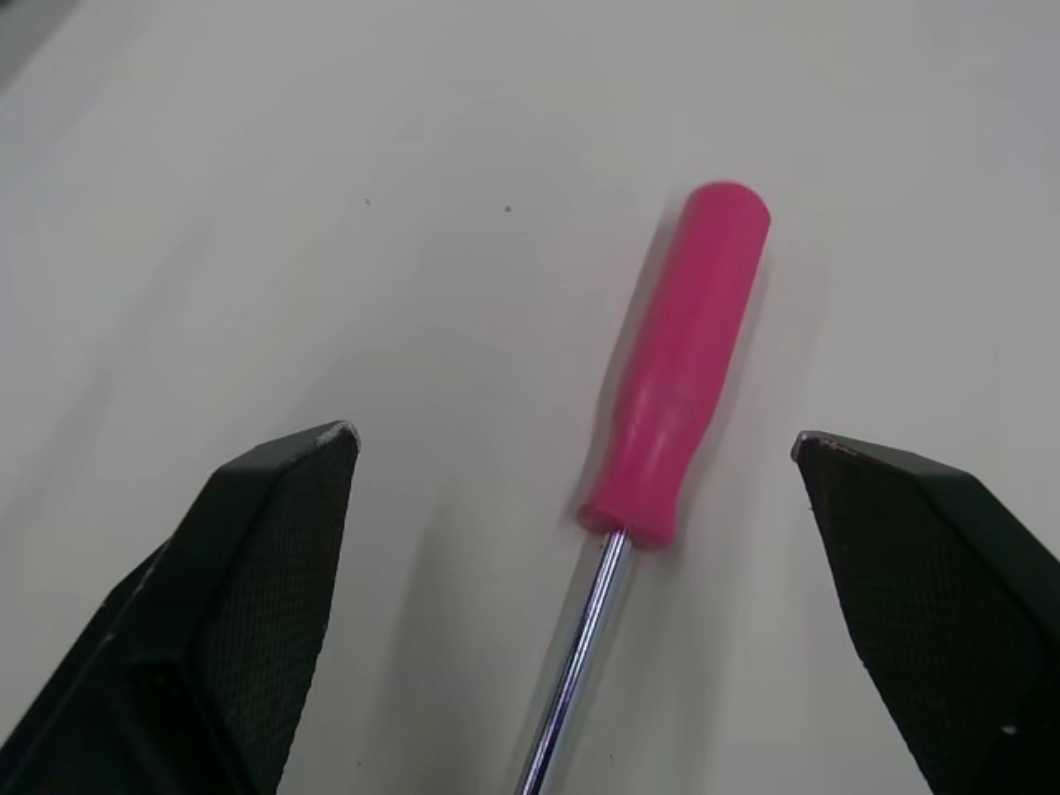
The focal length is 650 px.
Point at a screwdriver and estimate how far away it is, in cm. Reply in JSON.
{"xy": [674, 371], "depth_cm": 13.9}
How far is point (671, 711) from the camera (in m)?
0.13
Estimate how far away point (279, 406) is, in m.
0.14
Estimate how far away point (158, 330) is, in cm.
14.1
